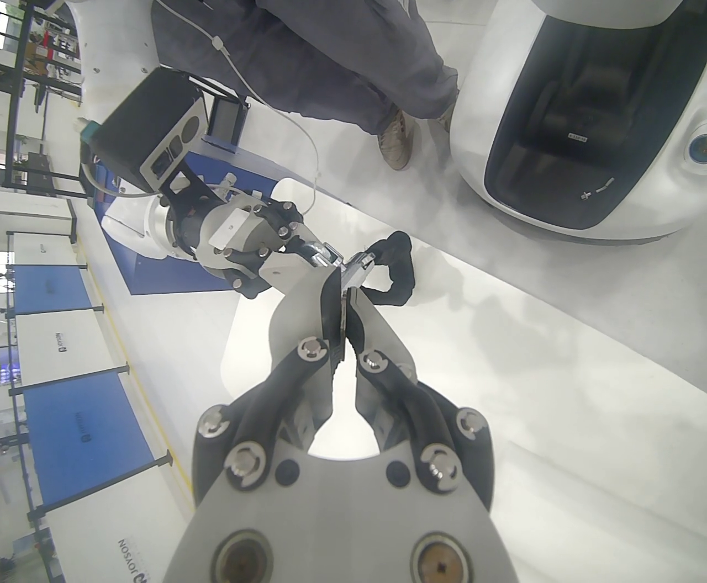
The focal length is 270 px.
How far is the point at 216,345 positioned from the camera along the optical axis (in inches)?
79.32

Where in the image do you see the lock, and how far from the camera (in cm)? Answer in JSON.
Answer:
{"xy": [356, 265], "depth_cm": 18.2}

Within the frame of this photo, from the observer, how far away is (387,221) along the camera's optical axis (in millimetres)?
1126

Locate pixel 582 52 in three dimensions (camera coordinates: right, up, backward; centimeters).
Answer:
(50.4, 50.3, -48.5)

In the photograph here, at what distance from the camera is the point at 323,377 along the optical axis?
0.276 ft

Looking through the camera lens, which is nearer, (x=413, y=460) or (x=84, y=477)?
(x=413, y=460)

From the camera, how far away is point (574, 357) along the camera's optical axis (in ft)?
0.95

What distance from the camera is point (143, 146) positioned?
0.462ft

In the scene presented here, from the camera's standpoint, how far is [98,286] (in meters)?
4.16

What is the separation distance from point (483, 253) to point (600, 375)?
0.70 m

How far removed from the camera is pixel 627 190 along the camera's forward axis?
46.1cm

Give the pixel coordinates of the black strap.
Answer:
(400,273)

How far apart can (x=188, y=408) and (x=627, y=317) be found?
3.00 meters

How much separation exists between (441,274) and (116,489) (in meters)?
3.44

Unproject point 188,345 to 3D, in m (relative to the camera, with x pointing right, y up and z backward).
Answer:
(-1.388, -0.480, -2.327)

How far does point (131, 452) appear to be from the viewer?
2.57 metres

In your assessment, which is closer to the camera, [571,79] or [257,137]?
[571,79]

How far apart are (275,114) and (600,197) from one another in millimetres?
1612

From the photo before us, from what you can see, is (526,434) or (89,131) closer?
(89,131)
